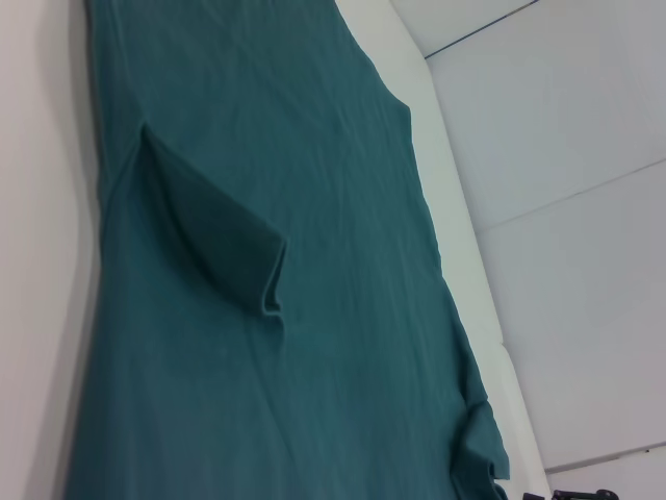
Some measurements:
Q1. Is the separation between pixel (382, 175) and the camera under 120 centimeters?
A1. Yes.

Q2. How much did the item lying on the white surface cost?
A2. Can't tell from the photo

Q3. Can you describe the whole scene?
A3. A large piece of teal fabric lies spread over a white surface, with a raised fold near its middle and another small fold at the lower right. Pale panels with thin seams between them fill the right side. A bit of something dark shows at the bottom right corner.

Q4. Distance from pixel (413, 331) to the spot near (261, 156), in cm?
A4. Best guess: 23.0 centimeters.

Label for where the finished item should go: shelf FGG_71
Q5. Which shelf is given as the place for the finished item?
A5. The finished item should go on shelf FGG_71.

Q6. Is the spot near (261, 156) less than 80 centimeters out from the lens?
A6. Yes.

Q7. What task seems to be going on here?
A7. Probably flattening or folding cloth

